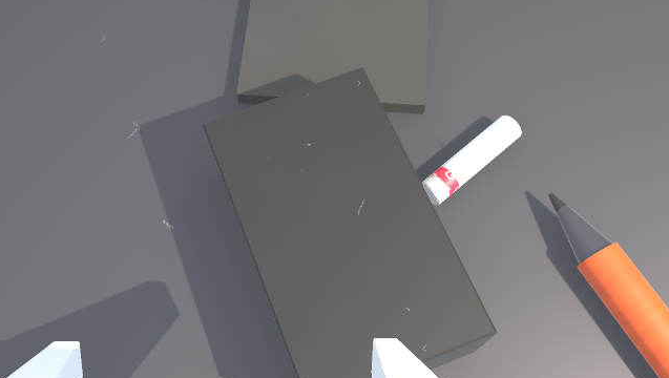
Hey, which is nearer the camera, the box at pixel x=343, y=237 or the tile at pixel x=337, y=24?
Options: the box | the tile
the box
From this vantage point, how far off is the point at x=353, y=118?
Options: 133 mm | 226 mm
226 mm
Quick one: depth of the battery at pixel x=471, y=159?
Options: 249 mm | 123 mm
249 mm
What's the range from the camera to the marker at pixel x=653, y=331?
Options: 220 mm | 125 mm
220 mm
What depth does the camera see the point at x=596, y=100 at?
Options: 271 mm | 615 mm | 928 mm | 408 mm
271 mm
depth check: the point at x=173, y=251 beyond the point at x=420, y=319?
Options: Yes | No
Yes
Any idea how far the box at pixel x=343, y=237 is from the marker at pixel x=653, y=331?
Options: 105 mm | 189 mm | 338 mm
105 mm
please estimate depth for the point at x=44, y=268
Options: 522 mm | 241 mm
241 mm
